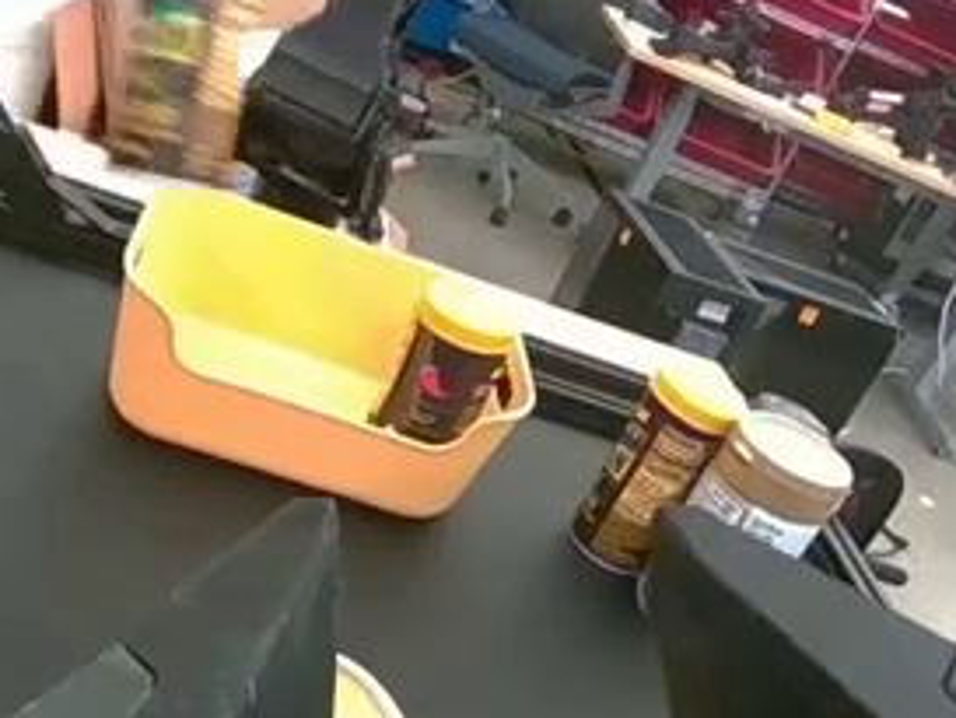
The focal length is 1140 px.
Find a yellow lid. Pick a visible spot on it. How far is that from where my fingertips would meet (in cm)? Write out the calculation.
Where the fingertips would meet: at (492, 542), depth ≈ 10.9 cm
Yellow lid: at (695, 383), depth ≈ 57.2 cm
Forward = object depth − fingertip depth = 57.2 − 10.9 = 46.3 cm
Right of the fingertips ≈ 14.7 cm
Down from the fingertips ≈ -0.1 cm
Total distance = √(forward² + right² + down²) = √(46.3² + 14.7² + (-0.1)²) = 48.6 cm
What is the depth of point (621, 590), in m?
0.585
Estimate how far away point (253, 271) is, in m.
0.638
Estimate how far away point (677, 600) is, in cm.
9.6
